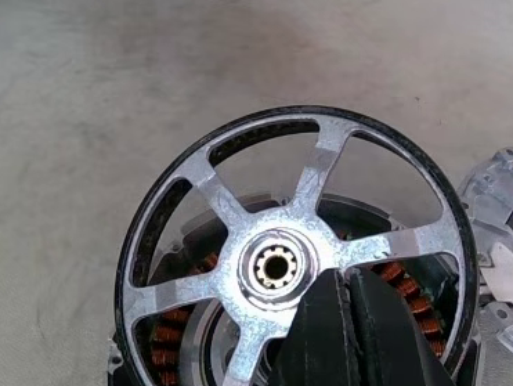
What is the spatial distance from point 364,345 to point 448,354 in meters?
0.03

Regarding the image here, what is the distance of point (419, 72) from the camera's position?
218 millimetres

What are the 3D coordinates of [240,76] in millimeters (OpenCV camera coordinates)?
(-6, -47, 224)

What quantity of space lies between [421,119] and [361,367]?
5.78 inches

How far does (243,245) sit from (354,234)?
28 millimetres

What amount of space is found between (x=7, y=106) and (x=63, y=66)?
1.13 inches

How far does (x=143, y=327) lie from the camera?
0.12 metres

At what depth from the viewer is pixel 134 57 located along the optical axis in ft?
0.78

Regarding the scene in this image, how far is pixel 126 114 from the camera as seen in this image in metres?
0.22

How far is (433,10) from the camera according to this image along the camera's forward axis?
24.1cm

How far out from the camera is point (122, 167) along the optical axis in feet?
0.66

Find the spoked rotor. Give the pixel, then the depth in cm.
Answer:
(289, 266), 10.3 cm

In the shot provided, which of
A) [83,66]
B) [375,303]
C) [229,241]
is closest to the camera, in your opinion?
[375,303]

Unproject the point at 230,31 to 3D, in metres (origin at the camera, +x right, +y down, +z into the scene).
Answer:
(-0.011, -0.071, 0.242)

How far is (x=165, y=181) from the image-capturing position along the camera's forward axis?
0.11m

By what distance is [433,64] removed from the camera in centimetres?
22.0

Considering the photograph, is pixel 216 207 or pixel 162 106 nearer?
pixel 216 207

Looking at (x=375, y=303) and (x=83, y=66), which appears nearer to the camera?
(x=375, y=303)
